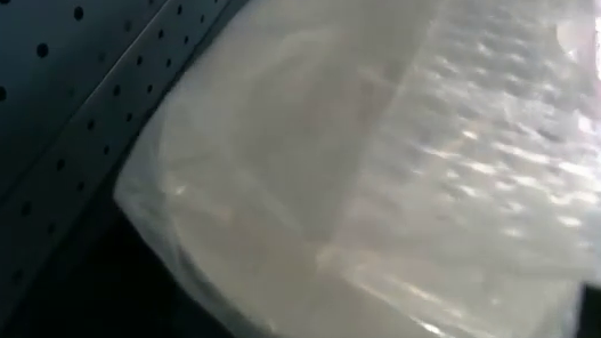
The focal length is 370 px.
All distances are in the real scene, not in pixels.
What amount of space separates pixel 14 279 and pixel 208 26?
0.204 metres

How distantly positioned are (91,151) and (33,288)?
0.237 ft

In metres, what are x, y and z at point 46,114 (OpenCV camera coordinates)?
(-0.115, -0.025, 0.173)

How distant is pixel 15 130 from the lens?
0.529ft

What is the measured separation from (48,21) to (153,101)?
0.280 feet

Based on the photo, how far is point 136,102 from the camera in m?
0.231

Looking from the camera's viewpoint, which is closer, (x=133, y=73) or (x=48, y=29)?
(x=48, y=29)

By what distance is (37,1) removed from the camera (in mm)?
158

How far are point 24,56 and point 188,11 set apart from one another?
12.7 cm

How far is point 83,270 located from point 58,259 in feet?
0.045

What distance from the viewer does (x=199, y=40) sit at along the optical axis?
0.281m

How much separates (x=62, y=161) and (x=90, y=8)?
0.250ft

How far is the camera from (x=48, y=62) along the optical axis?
0.169 metres

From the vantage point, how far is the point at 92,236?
20.6 centimetres

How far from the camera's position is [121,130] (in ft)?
0.732

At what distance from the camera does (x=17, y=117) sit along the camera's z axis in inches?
6.31

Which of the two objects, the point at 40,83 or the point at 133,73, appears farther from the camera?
the point at 133,73

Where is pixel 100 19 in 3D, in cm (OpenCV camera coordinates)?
(-10.1, -7.5, 19.1)

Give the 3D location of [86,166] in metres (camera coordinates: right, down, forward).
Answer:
(-0.114, -0.002, 0.203)

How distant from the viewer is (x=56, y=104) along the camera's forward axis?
6.97 inches
